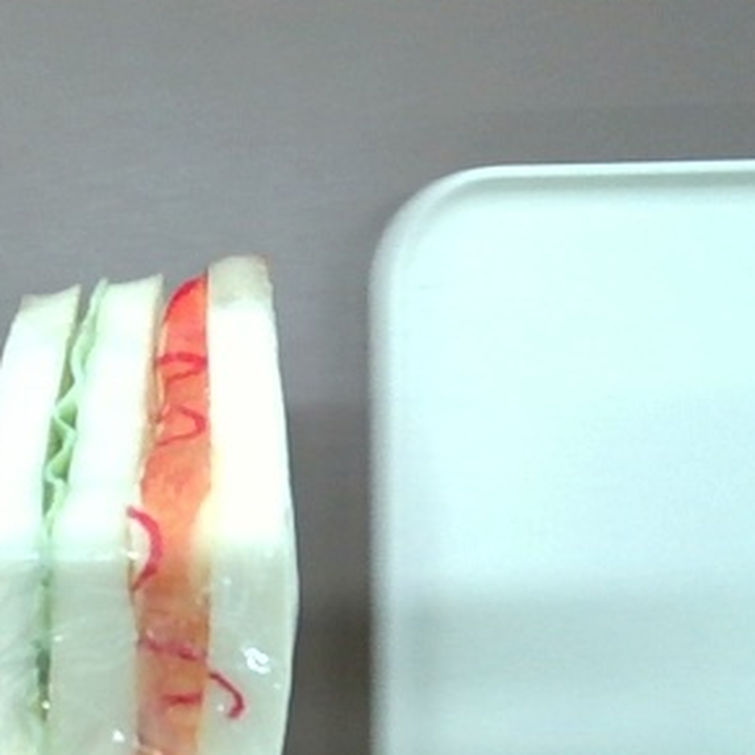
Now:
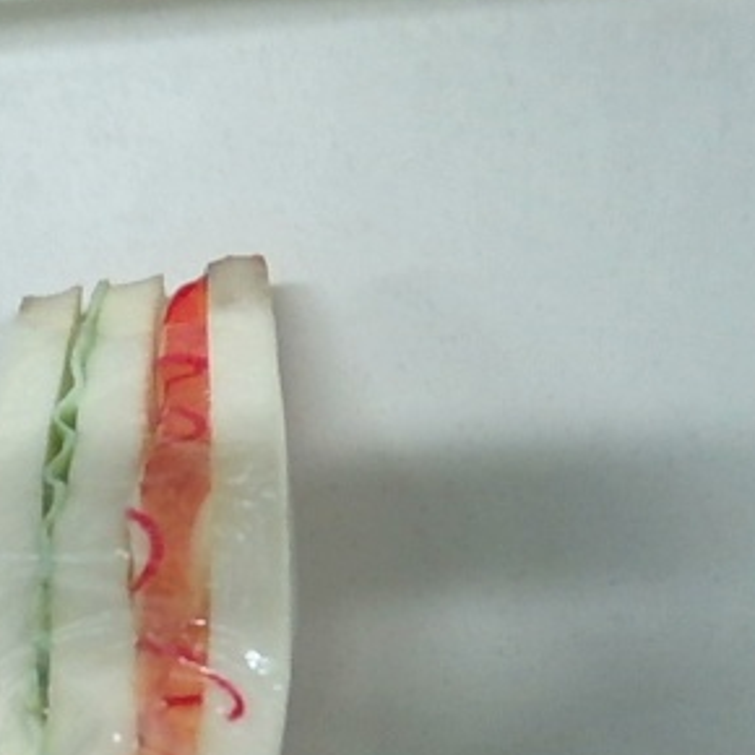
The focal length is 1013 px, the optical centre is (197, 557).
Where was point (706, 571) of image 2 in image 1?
out of view
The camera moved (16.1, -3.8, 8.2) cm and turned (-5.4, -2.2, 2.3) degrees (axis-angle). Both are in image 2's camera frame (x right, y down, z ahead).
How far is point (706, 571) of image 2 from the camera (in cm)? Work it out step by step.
Match in image 1: out of view, so can't triangulate
Depth by eye ~ 21.4 cm
